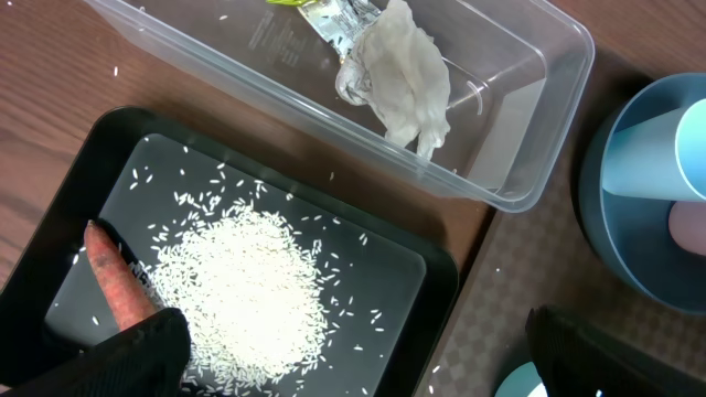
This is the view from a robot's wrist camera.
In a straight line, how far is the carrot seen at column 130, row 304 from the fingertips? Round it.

approx. 21 cm

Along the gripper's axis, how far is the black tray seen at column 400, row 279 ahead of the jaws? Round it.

approx. 17 cm

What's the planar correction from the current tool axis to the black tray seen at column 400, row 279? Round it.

right by 4 cm; down by 12 cm

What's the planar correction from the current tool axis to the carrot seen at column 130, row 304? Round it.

left by 15 cm; down by 10 cm

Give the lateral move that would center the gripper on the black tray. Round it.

right by 4 cm

